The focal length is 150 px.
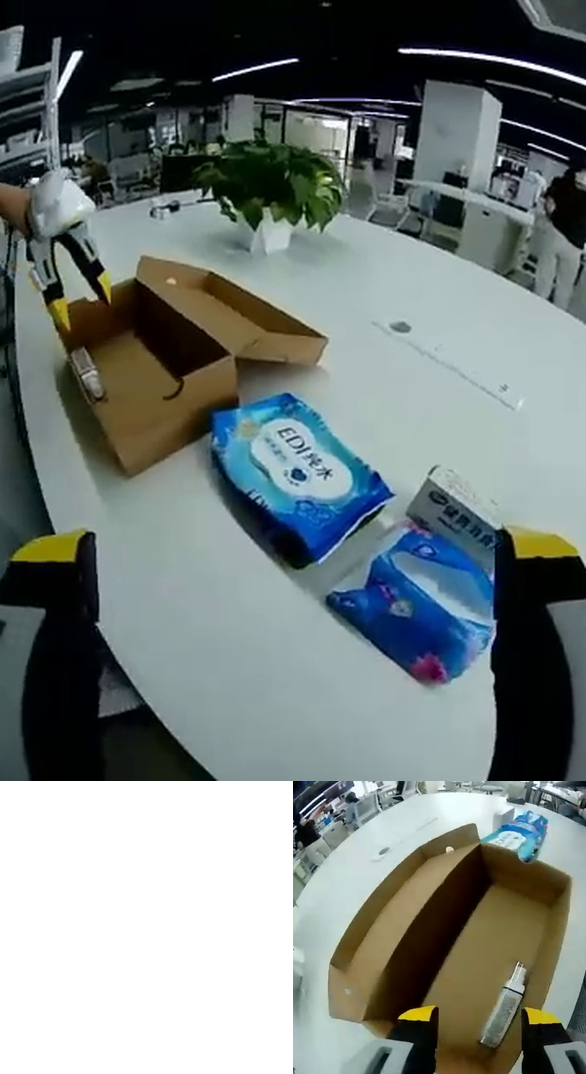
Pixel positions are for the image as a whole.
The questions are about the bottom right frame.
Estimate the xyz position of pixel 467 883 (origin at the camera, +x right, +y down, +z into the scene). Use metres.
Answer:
(0.041, -0.069, 0.230)

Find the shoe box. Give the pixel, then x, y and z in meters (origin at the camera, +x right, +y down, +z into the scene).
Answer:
[459, 960], at (0.029, 0.049, 0.223)

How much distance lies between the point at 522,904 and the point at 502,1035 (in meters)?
0.215

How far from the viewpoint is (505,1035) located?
14.0 centimetres

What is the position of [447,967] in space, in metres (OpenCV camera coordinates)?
(0.011, 0.060, 0.223)

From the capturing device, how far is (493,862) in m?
0.224

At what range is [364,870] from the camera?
41.2cm

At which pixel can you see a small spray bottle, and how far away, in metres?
(504, 1007), 0.153 metres

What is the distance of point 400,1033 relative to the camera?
69mm

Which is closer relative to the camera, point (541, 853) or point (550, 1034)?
point (550, 1034)

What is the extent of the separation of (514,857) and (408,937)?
0.609 ft

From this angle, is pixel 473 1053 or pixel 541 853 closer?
pixel 473 1053

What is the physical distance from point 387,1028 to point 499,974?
0.168 metres

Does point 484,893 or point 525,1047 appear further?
point 484,893

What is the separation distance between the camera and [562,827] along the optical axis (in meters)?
0.360

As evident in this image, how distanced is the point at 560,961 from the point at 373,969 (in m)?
0.272

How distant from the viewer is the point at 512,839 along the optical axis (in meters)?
0.276

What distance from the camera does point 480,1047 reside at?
0.158 metres

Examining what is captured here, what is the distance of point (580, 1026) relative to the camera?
0.387 feet
